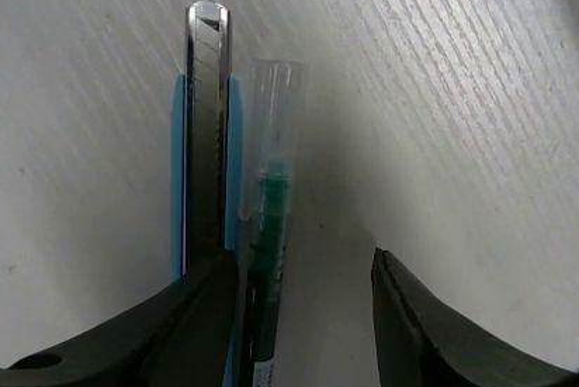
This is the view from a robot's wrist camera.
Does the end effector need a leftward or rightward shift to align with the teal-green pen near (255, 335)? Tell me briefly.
The teal-green pen near (255, 335)? left.
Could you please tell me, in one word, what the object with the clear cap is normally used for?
Writing
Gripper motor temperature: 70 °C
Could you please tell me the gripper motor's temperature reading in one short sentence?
The gripper motor's temperature reads 70 °C.
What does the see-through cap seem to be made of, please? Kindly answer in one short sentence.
It seems to be made of clear plastic.
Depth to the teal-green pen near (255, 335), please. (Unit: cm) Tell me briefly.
15.7 cm from the camera.
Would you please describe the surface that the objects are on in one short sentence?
They are on a pale grey or whitish surface with faint streaks.
